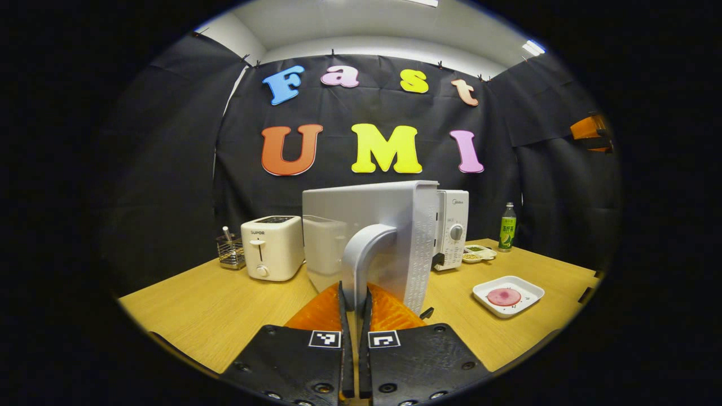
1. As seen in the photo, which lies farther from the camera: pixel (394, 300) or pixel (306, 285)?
pixel (306, 285)
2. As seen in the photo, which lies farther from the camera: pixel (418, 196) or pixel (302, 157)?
pixel (302, 157)
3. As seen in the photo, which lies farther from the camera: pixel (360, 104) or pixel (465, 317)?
pixel (360, 104)
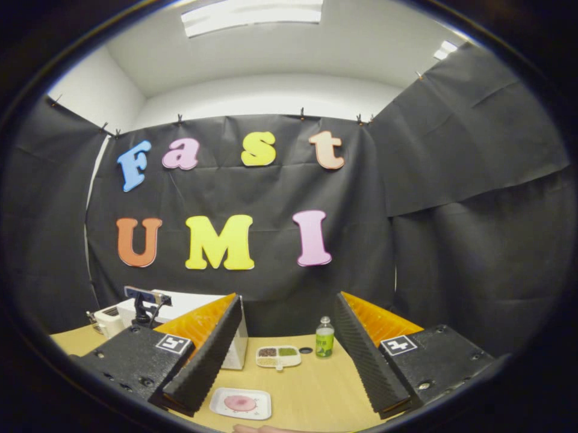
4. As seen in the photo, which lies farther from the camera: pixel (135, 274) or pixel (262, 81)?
pixel (262, 81)
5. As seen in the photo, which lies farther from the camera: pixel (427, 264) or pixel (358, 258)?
pixel (358, 258)
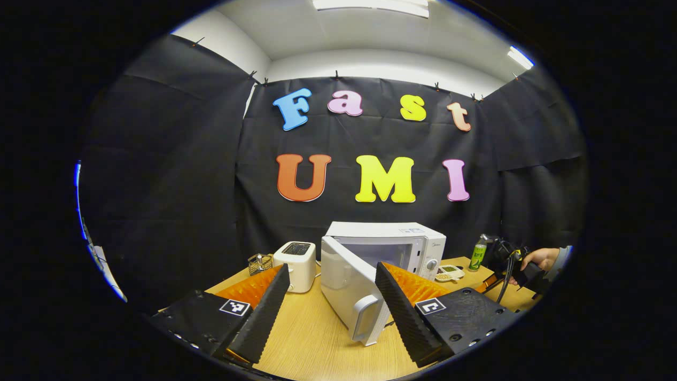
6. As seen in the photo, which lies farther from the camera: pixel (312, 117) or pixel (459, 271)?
pixel (312, 117)
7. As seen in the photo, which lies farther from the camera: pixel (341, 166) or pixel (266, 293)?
pixel (341, 166)
